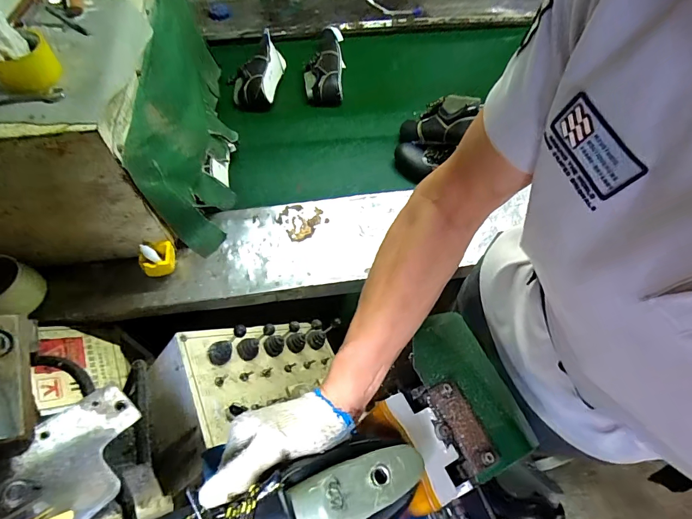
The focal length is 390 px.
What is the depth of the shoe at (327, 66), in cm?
122.8
